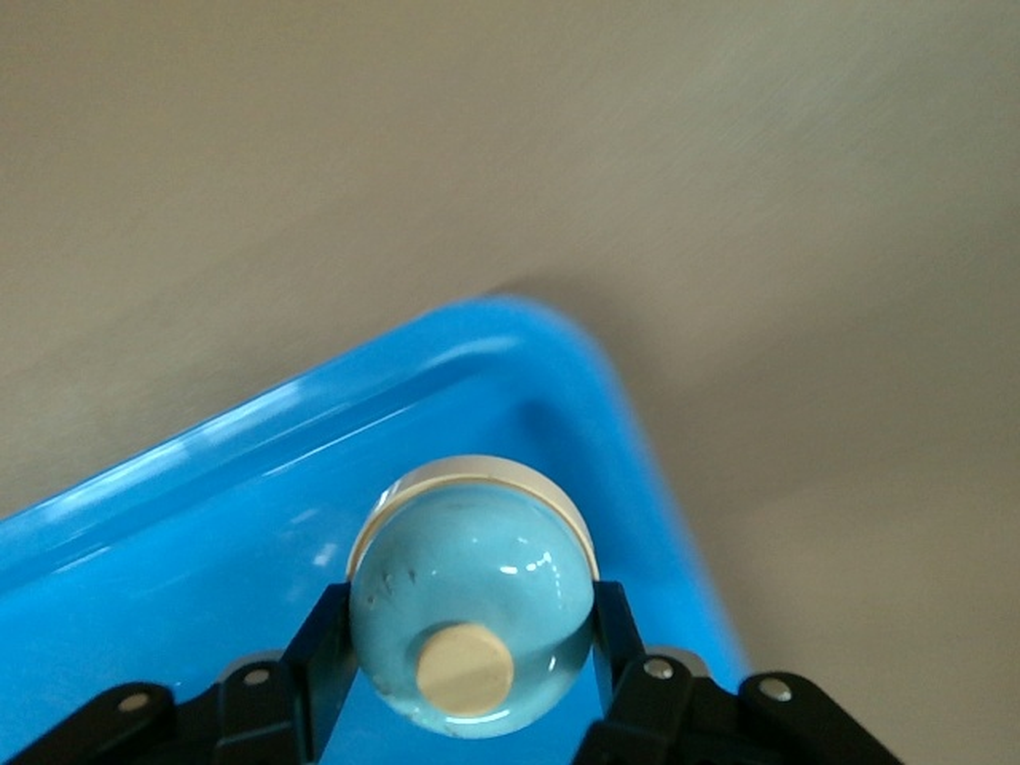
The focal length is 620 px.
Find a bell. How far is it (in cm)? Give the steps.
Location: (467, 614)
Opposite edges: (349, 596), (593, 596)
Size in pixels = 593 − 349 = 244 px
True size ≈ 5.4 cm
Distance = focal length × true size ÷ size in pixels = 620 × 5.4 ÷ 244 = 13.7 cm
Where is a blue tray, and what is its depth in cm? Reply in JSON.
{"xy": [192, 525], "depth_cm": 21.3}
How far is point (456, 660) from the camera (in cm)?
12.3
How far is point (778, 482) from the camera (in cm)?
20.6
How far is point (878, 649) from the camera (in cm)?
21.6
